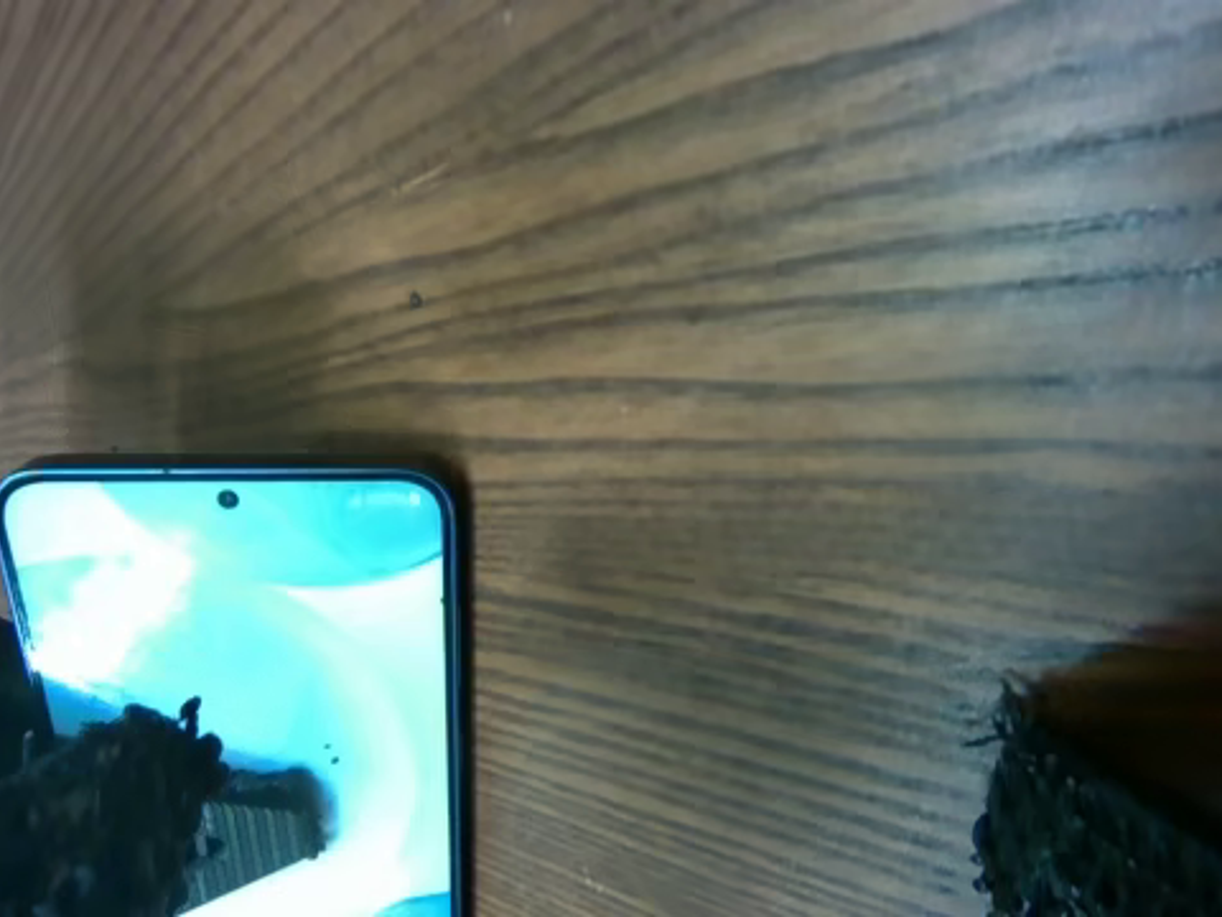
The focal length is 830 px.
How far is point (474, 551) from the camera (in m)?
0.155
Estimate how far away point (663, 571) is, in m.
0.127
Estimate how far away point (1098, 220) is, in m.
0.080
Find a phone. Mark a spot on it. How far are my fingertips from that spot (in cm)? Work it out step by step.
Where the fingertips would meet: pixel (604, 758), depth ≈ 9.5 cm
Phone: pixel (243, 587), depth ≈ 14.0 cm
Ahead = object depth - fingertip depth = 14.0 - 9.5 = 4.5 cm
Right of the fingertips ≈ -6.2 cm
Down from the fingertips ≈ -1.2 cm
Distance = sqrt(ahead^2 + right^2 + down^2) = sqrt(4.5^2 + (-6.2)^2 + (-1.2)^2) = 7.8 cm
